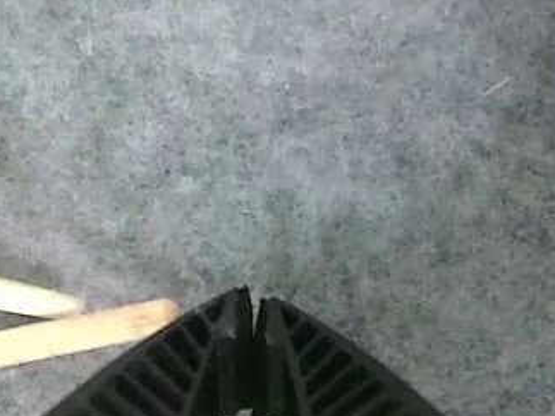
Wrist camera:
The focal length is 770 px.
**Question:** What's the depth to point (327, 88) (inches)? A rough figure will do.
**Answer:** 5in

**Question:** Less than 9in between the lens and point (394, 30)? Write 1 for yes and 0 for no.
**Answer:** 1

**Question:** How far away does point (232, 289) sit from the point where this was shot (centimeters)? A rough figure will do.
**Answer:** 13cm

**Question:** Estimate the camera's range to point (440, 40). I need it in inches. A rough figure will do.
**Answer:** 5in

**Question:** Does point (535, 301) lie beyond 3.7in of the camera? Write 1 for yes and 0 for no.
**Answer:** 1

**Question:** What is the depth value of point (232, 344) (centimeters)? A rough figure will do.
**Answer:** 11cm

